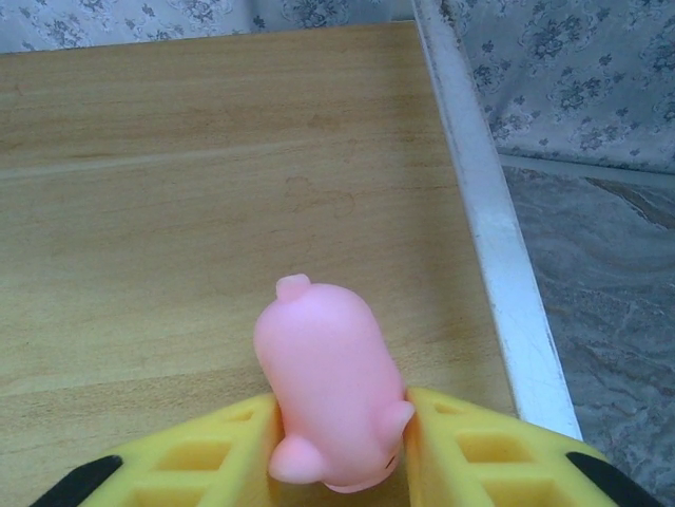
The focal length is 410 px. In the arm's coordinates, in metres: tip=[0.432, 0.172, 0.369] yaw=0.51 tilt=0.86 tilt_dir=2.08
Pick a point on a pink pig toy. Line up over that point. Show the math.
Pink pig toy: pixel (329, 367)
Where the gripper would land: (343, 410)
Gap right in the image ≈ -0.002 m
Gap up in the image ≈ 0.006 m
Image right, in the arm's axes = (cos(yaw), sin(yaw)) = (cos(0.51), sin(0.51)) = (0.873, 0.488)
Image up, in the arm's axes = (-sin(yaw), cos(yaw)) = (-0.488, 0.873)
Move = gap right * image right + gap up * image up = -0.002 * (0.873, 0.488) + 0.006 * (-0.488, 0.873) = (-0.005, 0.004) m
Target = tip + move = (0.432, 0.172) + (-0.005, 0.004) = (0.427, 0.176) m
Distance to move = sqrt((-0.005)^2 + 0.004^2) = 0.006 m
Lined up to begin with (within 0.02 m)? 0.006 < 0.02, so yes
